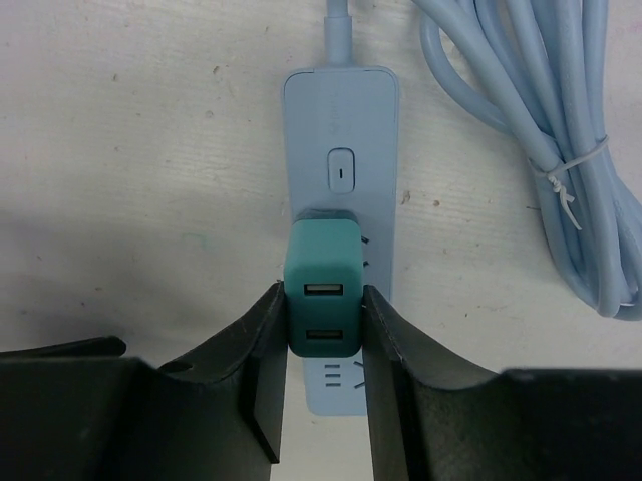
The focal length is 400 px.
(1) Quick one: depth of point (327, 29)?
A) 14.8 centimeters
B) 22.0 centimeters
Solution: A)
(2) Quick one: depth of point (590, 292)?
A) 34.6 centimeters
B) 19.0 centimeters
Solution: B)
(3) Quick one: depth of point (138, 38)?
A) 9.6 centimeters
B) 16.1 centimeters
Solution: B)
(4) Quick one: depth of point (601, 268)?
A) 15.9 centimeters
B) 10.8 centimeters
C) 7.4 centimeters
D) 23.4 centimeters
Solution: A)
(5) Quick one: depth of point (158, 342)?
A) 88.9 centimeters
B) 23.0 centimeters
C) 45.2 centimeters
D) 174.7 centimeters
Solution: B)
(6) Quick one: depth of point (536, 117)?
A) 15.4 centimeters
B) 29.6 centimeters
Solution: A)
